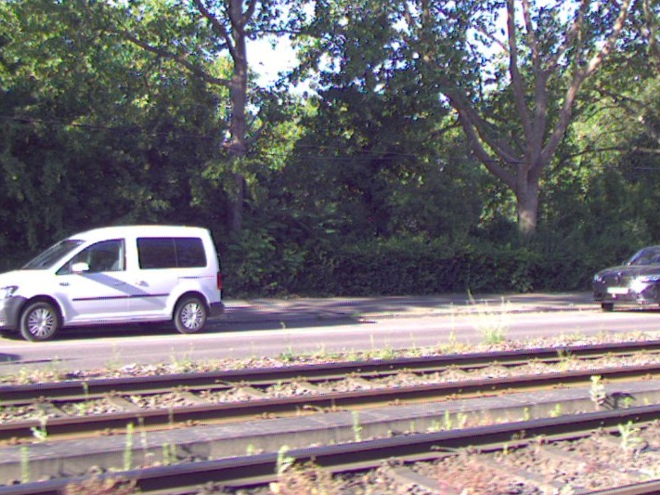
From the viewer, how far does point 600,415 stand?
7.24 meters

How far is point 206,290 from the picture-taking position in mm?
15872

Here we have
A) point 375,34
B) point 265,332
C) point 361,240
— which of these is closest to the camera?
point 265,332

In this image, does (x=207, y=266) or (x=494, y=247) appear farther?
(x=494, y=247)

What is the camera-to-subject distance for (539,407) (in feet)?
25.4

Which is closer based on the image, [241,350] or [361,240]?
[241,350]

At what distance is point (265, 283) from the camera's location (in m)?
23.3

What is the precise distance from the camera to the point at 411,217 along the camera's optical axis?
1272 inches

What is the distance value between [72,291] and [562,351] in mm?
7545

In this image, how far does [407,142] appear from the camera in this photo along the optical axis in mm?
31784

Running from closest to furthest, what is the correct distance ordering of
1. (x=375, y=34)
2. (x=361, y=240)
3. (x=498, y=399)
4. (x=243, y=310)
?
(x=498, y=399) < (x=243, y=310) < (x=361, y=240) < (x=375, y=34)

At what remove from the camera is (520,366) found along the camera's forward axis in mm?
10519

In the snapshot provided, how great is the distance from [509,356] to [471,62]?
75.0ft

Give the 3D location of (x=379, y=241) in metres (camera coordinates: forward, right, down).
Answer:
(25.53, 1.31, -0.15)

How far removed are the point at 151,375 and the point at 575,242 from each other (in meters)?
24.3

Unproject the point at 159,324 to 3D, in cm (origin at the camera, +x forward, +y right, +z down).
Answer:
(1609, -306, 131)

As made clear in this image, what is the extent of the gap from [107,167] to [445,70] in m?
11.3

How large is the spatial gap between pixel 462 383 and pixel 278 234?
15.3 m

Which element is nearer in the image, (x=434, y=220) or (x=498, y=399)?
(x=498, y=399)

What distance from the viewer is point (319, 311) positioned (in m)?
19.5

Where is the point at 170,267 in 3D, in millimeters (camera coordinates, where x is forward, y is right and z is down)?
(15434, -2743, 324)

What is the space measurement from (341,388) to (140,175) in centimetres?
1515

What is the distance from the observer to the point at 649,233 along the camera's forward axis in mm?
34728
